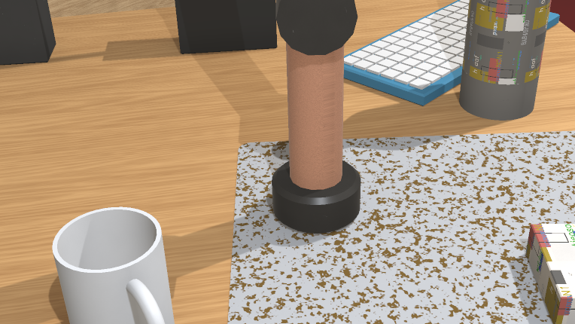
Which has the larger depth value, the mug at (117, 289) or the point at (509, 236)? The point at (509, 236)
the depth at the point at (222, 38)? [centimetres] About 93.0 centimeters
the depth at the point at (338, 172)? [centimetres] About 61.2 centimeters
Check if the point at (129, 307) is closer to camera than the point at (532, 26). Yes or no? Yes
So how far away from us is the point at (390, 25) in this picture? [centimetres] About 99.9 centimeters
